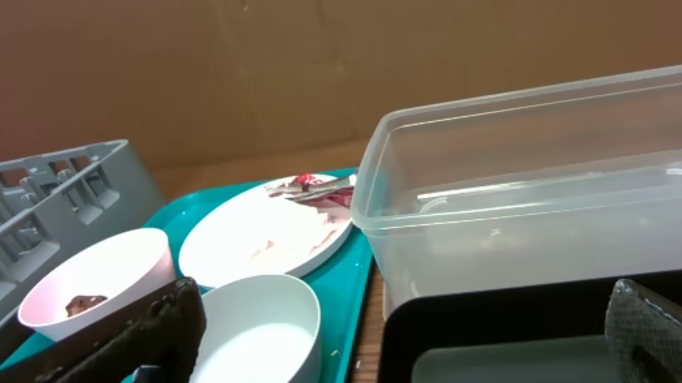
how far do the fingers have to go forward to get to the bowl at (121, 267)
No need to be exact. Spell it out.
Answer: Twenty-six centimetres.
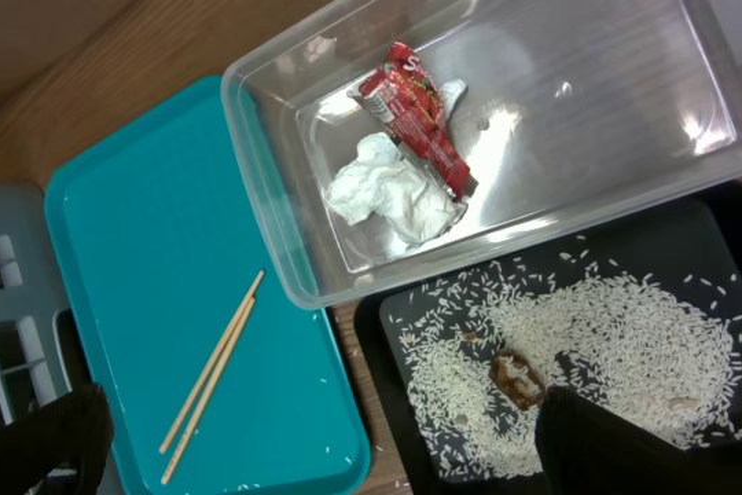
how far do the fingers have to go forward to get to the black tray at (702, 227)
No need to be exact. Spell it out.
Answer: Twenty-one centimetres.
